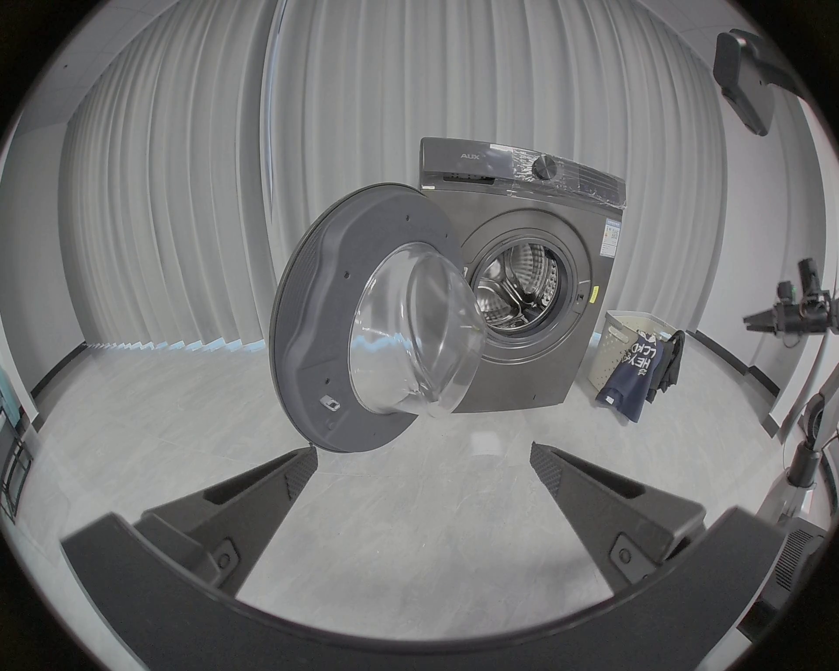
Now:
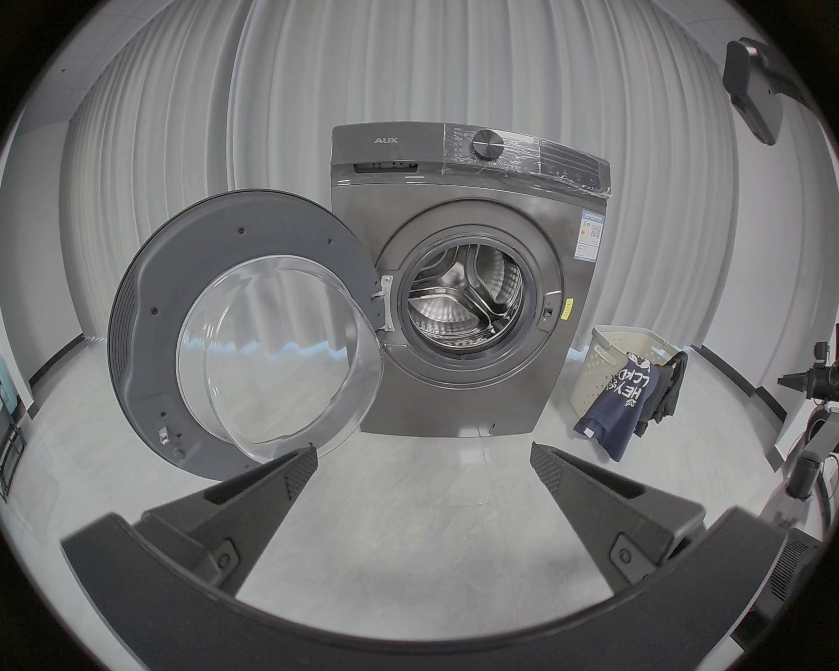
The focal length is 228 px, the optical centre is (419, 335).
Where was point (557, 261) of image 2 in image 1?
[588, 257]
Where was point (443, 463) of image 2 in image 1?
[495, 433]
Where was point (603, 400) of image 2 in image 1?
[619, 372]
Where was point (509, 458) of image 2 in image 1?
[545, 428]
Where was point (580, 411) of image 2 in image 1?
[599, 384]
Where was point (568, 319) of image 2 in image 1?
[595, 303]
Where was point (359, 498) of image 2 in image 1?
[430, 470]
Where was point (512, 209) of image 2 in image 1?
[558, 217]
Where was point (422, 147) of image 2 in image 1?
[497, 165]
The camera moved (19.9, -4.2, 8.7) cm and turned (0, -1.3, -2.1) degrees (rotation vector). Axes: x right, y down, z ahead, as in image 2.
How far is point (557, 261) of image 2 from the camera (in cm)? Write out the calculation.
Same point in image 1: (588, 257)
Lens distortion: too large to triangulate
Depth ≈ 44.5 cm
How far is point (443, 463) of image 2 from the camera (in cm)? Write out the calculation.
Same point in image 1: (495, 433)
Lens distortion: too large to triangulate
Depth ≈ 64.4 cm
